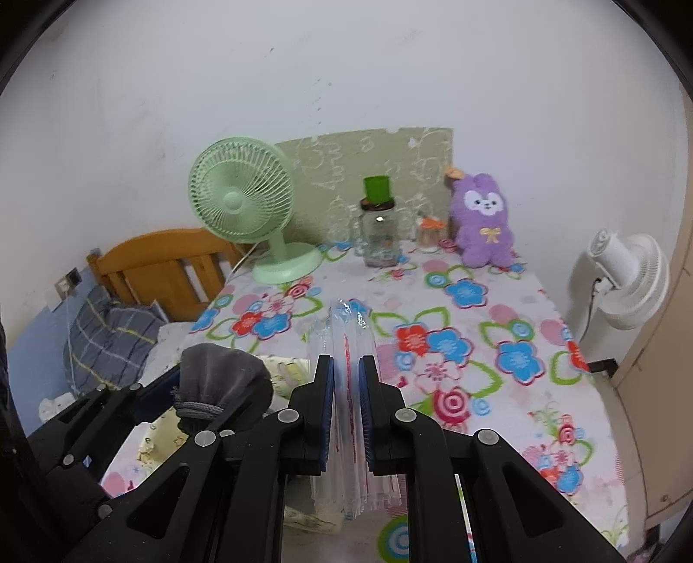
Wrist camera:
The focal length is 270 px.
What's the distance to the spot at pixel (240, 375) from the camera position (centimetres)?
Approximately 12.4cm.
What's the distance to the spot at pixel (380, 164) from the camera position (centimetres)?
Approximately 56.7cm.
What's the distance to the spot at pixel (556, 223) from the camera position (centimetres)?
Approximately 55.0cm.
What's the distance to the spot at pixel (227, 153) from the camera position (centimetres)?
Approximately 37.8cm.
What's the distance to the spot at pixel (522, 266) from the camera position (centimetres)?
Approximately 49.9cm.
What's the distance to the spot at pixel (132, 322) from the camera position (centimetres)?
Approximately 77.8cm.
